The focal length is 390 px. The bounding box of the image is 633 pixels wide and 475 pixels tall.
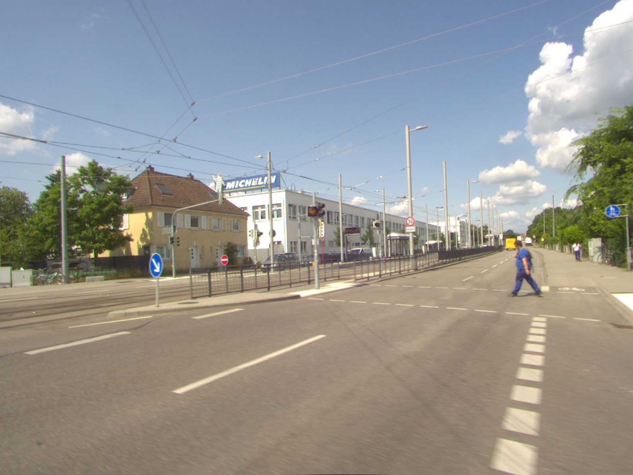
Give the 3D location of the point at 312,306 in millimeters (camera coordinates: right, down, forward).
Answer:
(-100, 1748, 10158)

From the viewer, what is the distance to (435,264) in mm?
27953

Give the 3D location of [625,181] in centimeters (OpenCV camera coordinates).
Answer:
(1534, -267, 1842)

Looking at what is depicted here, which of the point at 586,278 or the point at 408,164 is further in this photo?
the point at 408,164

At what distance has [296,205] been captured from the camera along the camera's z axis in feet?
190

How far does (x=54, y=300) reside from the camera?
14.7m

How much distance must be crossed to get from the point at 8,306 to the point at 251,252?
40.6m

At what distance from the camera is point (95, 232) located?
1249 inches

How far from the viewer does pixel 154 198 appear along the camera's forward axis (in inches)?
1430

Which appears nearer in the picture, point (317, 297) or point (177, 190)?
point (317, 297)

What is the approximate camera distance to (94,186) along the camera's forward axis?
3216 centimetres

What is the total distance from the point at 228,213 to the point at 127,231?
411 inches

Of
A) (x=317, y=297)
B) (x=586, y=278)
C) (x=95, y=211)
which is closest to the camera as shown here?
(x=317, y=297)

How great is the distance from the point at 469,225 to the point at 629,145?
74.5ft

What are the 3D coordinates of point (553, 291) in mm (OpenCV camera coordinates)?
(8286, 1824, 13033)

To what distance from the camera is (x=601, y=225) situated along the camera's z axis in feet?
78.4

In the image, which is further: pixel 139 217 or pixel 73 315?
pixel 139 217

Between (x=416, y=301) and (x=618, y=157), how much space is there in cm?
1967

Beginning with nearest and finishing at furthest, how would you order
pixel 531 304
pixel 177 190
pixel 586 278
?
pixel 531 304 → pixel 586 278 → pixel 177 190

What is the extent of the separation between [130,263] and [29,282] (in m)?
7.24

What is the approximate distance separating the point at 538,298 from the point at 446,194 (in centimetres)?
2356

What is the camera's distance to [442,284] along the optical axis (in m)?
16.3

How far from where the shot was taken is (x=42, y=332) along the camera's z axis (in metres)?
7.80
